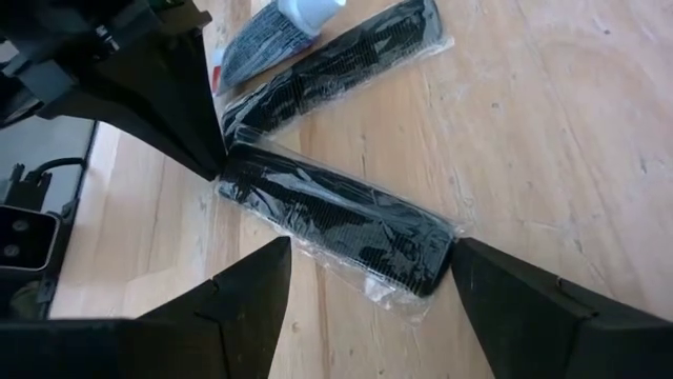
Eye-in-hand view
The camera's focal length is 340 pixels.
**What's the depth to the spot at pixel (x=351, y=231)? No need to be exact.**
Roughly 12 cm from the viewpoint.

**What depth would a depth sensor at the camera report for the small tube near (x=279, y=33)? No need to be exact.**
Close to 16 cm.

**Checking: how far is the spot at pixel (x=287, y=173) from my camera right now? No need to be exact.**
The spot at pixel (x=287, y=173) sits about 14 cm away.

